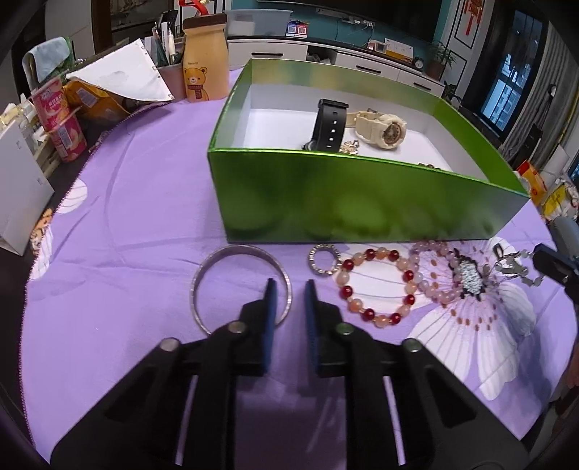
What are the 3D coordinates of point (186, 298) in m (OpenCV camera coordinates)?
(-0.062, 0.042, 0.120)

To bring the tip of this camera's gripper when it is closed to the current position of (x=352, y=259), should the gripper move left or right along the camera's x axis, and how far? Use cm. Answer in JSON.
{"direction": "right", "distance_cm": 4.2}

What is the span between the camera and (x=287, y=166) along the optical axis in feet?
0.312

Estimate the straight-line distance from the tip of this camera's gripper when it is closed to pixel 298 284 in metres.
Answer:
0.007

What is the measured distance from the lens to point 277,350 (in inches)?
4.32

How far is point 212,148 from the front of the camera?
8.7 cm

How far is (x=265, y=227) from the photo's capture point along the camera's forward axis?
0.436 feet

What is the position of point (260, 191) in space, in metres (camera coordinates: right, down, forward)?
(-0.014, -0.018, 0.107)

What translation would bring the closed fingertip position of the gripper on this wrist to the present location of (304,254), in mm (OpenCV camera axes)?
(10, -18, 16)

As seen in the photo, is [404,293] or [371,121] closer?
[404,293]

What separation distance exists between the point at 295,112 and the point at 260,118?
0.162 feet

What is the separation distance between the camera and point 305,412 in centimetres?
8.9

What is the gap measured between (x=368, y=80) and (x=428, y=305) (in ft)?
0.864

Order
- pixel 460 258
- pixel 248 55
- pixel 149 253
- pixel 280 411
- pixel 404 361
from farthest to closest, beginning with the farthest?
pixel 248 55
pixel 460 258
pixel 149 253
pixel 280 411
pixel 404 361

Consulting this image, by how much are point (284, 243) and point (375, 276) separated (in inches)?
2.64

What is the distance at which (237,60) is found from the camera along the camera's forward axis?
1298 millimetres

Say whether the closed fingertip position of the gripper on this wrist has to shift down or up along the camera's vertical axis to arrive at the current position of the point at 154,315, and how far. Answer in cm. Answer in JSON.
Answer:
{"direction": "down", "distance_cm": 1.8}

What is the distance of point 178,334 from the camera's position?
10.6cm

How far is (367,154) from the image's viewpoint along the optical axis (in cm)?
22.4

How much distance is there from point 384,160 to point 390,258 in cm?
8.3

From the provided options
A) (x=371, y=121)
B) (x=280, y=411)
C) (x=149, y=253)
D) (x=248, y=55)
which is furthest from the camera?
(x=248, y=55)

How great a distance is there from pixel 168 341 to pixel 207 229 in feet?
0.311

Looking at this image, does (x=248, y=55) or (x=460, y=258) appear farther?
(x=248, y=55)

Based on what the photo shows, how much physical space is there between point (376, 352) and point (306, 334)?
0.059m

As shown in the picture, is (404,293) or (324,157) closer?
(324,157)

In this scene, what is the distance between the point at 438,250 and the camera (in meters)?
0.161

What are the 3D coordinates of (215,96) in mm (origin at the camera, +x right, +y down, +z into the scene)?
(-110, -196, 274)
